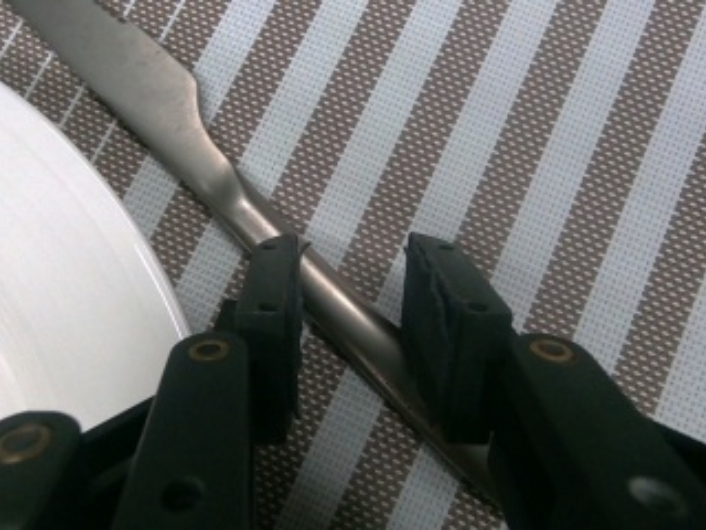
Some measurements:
In the actual world, point column 658, row 361 is how far from the knife seen at column 212, row 166? Use inches.
=> 4.5 in
What distance separates point column 482, row 363 from the camera? Use inches.
=> 2.9 in
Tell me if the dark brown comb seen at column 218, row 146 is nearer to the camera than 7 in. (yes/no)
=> can't see any dark brown comb
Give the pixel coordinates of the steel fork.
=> no steel fork visible
